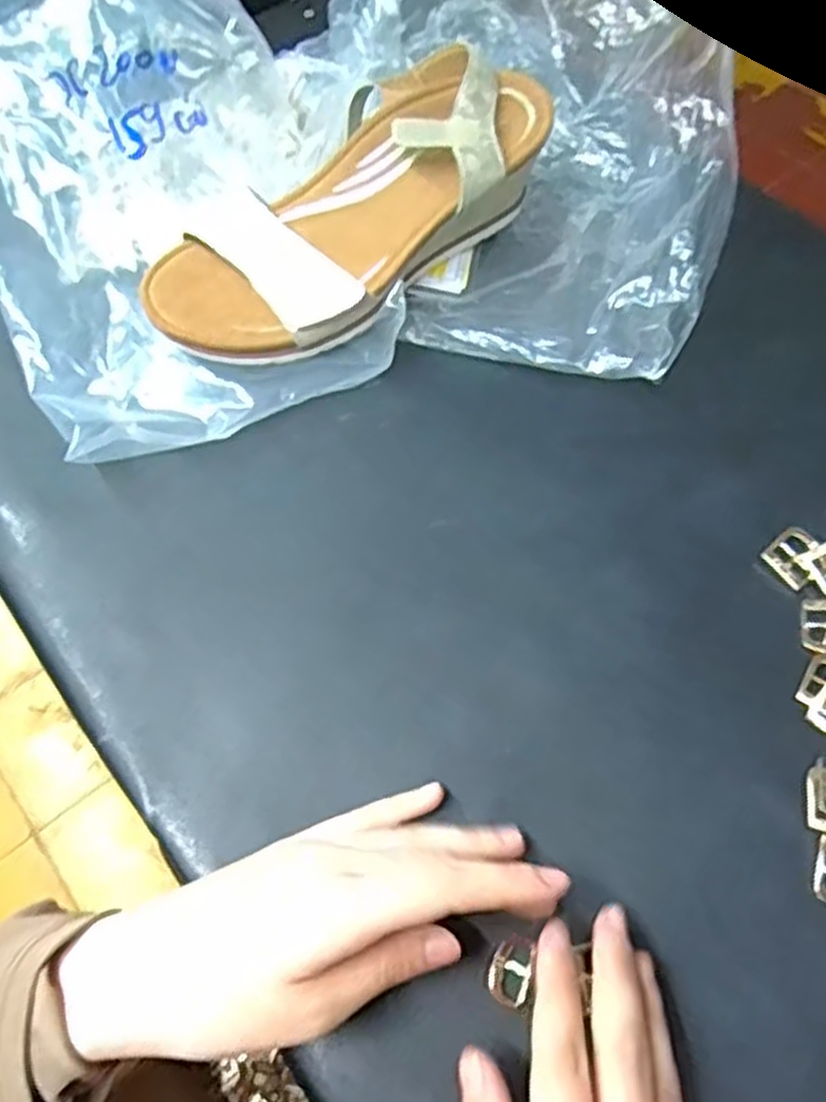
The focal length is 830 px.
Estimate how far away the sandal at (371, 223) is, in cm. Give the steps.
Edges: (177, 343), (537, 82)
Real span ~ 24.9 cm
Apparent span = sqrt((537 - 177)**2 + (343 - 82)**2) = 445 px
Distance from the camera = focal length * real span / apparent span = 830 * 24.9 / 445 = 46.4 cm
